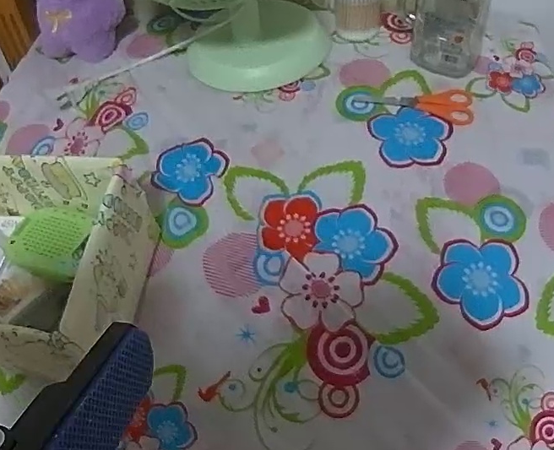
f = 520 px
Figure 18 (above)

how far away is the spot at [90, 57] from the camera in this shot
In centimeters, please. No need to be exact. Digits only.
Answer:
63
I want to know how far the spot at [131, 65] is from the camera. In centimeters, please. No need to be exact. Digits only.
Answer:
61
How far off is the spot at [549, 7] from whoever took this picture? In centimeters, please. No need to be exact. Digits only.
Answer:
59
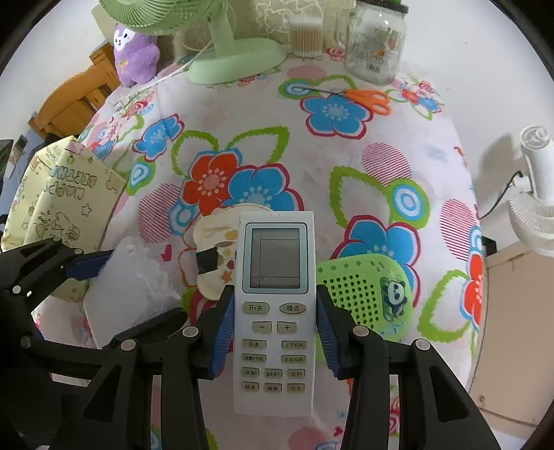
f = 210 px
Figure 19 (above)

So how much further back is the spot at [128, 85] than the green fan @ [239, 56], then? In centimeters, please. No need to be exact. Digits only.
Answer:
7
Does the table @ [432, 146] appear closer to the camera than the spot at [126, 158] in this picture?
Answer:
Yes.
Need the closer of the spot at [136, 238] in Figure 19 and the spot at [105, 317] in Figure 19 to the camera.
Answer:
spot at [105, 317] in Figure 19
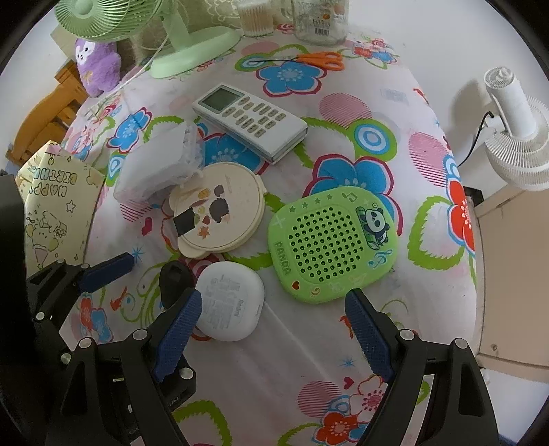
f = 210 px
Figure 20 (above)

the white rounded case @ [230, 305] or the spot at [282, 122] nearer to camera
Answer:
white rounded case @ [230, 305]
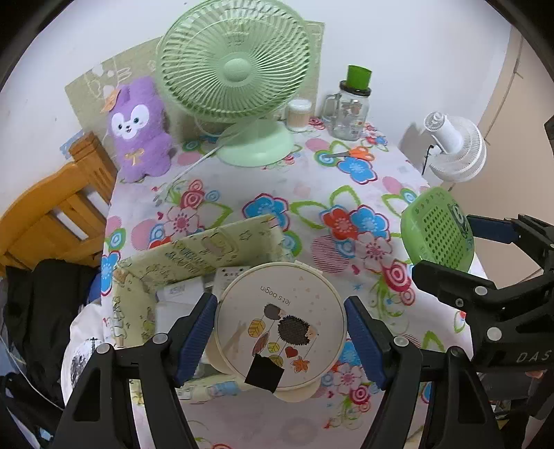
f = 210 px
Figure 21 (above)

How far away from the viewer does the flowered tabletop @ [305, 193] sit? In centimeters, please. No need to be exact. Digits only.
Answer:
36
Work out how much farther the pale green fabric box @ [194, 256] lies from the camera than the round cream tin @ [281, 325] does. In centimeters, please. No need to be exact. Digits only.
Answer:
12
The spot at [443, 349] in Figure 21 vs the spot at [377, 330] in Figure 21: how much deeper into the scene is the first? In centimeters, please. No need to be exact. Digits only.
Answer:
15
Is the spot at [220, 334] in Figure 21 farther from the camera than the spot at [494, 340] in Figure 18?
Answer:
No.
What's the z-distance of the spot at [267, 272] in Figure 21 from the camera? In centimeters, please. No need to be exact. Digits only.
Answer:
12
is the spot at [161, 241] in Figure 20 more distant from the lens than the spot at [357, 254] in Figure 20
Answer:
Yes.
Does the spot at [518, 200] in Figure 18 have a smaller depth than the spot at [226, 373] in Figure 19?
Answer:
No.
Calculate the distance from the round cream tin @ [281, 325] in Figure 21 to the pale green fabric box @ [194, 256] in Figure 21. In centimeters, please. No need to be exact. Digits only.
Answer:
16
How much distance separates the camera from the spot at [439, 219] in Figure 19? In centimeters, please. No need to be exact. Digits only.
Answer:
15
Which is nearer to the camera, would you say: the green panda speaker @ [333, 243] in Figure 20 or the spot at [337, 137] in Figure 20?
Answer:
green panda speaker @ [333, 243] in Figure 20
